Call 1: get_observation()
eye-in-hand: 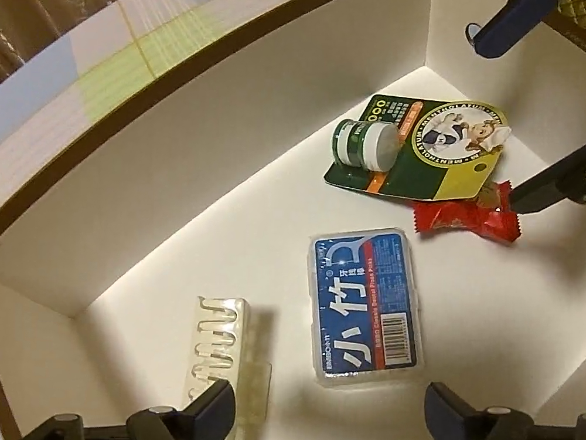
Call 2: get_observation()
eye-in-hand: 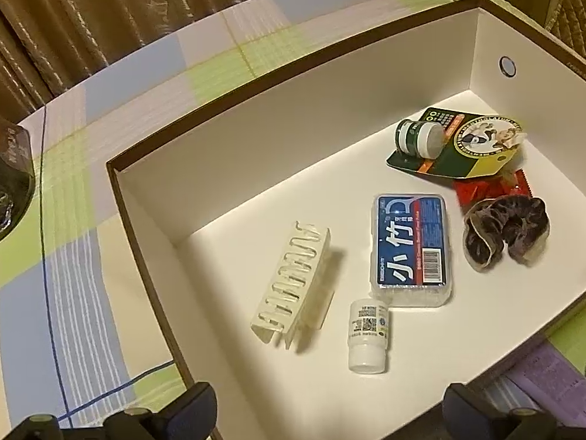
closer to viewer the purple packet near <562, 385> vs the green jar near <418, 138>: purple packet
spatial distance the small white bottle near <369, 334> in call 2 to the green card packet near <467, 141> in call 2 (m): 0.195
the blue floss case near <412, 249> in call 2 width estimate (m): 0.054
